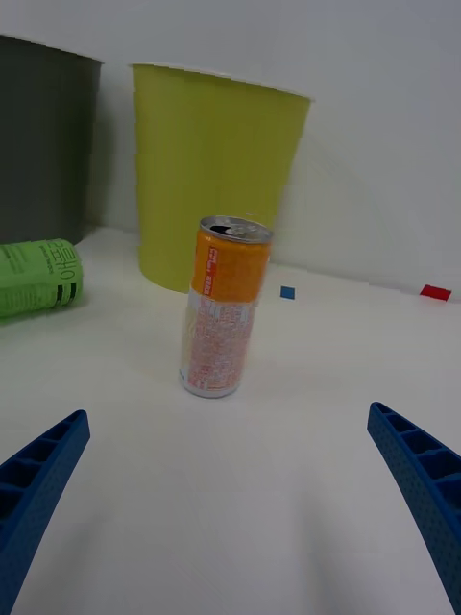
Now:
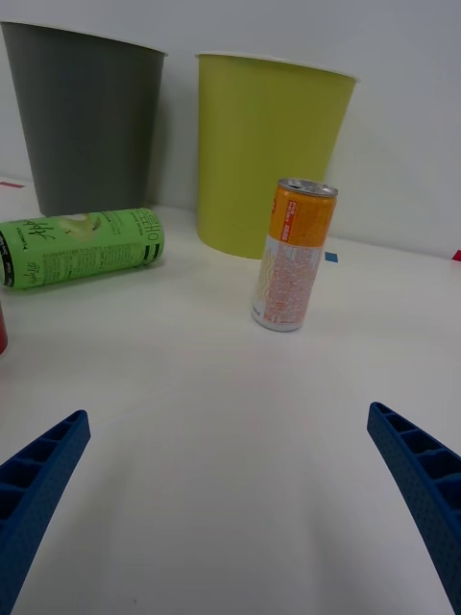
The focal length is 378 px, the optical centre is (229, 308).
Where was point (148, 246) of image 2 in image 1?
[61, 286]
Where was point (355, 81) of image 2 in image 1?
[310, 101]
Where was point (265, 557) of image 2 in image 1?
out of view
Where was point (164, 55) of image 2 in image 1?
[100, 63]
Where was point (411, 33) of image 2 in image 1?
[374, 53]
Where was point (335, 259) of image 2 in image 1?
[292, 296]
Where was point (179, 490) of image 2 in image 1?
out of view
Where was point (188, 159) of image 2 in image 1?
[135, 179]
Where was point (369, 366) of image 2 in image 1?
[311, 446]
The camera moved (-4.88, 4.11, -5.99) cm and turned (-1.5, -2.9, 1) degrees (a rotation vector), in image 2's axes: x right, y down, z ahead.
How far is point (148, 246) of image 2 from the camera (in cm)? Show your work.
Same point in image 1: (61, 286)
Lens distortion: small
Corrected for the turn = (61, 286) rotated by (1.5, 2.9, -1) degrees = (83, 279)
Shift in x = 83 - 148 = -65 px
Pixels from centre = 83 - 229 = -146 px
Depth = (focal length · move right - pixels from centre · move ahead) / shift = (378 · (-4.88) - (-146) · (-5.99)) / (-65) = (-1844.64 - 874.54) / (-65) = -2719.18 / (-65) = 41.8 cm
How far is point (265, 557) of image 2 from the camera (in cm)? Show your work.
Same point in image 1: out of view, so can't triangulate
Depth ≈ 18.2 cm
